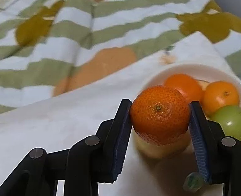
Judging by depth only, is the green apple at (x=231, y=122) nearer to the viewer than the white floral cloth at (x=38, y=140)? Yes
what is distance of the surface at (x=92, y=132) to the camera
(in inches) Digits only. 11.0
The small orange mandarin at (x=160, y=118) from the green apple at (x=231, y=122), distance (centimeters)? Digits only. 14.1
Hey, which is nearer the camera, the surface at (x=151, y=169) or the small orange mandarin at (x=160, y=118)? small orange mandarin at (x=160, y=118)
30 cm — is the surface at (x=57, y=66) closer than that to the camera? No
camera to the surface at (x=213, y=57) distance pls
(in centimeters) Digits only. 30.8
